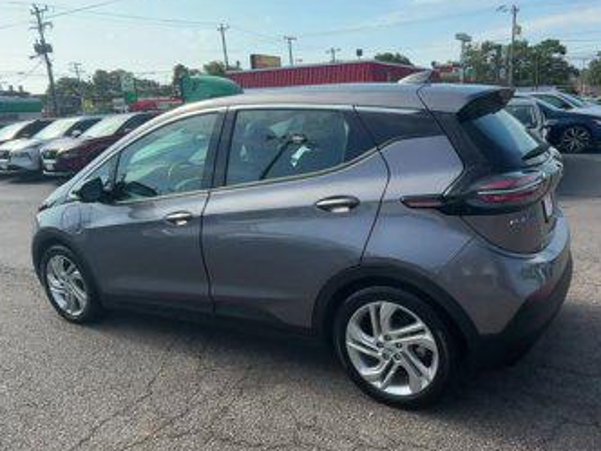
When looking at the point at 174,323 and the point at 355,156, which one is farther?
the point at 174,323

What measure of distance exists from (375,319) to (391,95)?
3.96ft

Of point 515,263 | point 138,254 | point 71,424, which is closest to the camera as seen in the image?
point 515,263

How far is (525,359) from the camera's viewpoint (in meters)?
3.26

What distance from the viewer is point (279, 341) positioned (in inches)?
129

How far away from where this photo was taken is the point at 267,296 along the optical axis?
10.4ft

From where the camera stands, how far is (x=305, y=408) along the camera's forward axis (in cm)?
300

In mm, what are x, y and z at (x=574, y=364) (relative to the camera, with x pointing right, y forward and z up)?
(1667, 3155, -847)

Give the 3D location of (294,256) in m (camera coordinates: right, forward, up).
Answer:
(-0.03, 2.98, -0.17)

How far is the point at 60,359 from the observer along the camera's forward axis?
3913 mm

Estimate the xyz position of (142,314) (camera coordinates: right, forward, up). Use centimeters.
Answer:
(-114, 398, -65)

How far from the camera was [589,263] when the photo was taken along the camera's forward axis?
5010mm

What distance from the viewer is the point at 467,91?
285 cm

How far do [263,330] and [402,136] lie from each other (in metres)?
1.44

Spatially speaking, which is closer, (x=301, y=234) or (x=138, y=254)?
(x=301, y=234)

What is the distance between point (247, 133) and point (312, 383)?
5.13 ft

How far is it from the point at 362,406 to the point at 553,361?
124 cm

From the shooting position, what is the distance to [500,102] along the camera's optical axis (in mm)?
3036

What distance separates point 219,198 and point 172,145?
2.14 ft

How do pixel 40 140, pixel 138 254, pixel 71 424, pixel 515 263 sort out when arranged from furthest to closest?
pixel 40 140
pixel 138 254
pixel 71 424
pixel 515 263

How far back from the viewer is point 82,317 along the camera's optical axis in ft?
14.5

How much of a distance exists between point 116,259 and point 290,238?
159 cm
